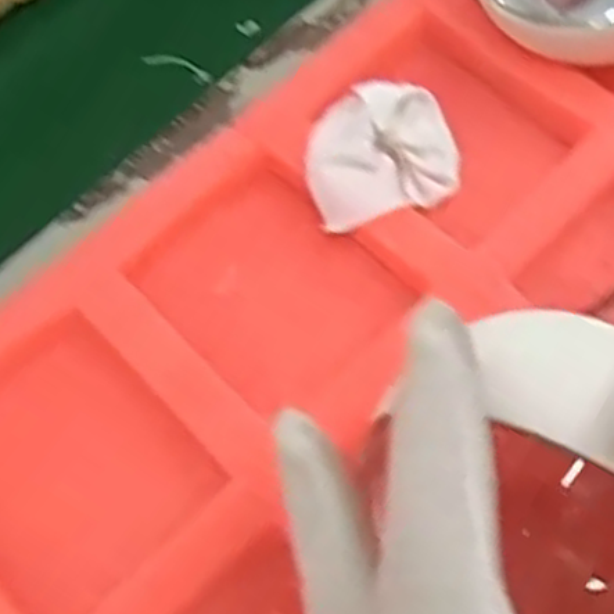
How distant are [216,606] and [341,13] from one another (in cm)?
20.1

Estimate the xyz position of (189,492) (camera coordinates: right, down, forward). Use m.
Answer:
(-0.028, 0.044, 0.247)

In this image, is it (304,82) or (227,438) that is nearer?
(227,438)

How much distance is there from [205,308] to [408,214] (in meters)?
0.061

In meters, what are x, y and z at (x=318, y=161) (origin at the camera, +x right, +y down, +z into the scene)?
(0.003, -0.041, 0.270)

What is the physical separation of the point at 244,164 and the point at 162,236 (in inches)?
1.24

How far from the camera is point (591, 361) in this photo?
199 millimetres

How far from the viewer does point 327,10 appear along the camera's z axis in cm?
33.5

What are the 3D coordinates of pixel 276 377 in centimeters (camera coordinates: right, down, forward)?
(-0.8, 1.8, 25.9)

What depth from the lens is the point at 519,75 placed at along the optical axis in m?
0.285

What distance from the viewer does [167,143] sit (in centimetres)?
31.7

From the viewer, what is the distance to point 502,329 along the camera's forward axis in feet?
0.679

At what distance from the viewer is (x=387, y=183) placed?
27.4 centimetres

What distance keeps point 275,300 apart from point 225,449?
4.5 cm

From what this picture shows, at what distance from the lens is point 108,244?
27.2 centimetres

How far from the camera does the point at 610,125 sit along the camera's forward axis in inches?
10.78

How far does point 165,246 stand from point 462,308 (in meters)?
0.084

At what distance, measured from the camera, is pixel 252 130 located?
0.926 feet

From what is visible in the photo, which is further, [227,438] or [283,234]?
[283,234]

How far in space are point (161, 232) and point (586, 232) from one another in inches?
4.76
